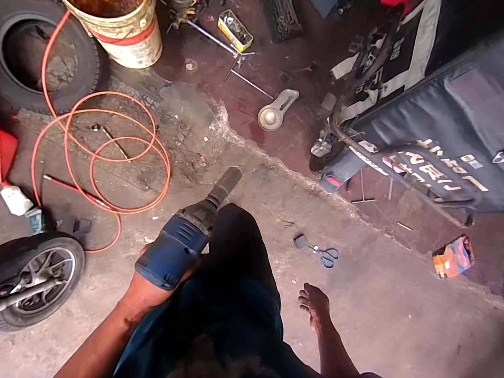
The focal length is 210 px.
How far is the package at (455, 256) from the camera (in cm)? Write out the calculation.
Edge pixels: (434, 269), (472, 247)
True span ~ 26.0 cm
Span in pixels = sqrt((472 - 434)**2 + (269 - 247)**2) = 44 px
Depth = focal length * true span / span in pixels = 210 * 26.0 / 44 = 124.1 cm
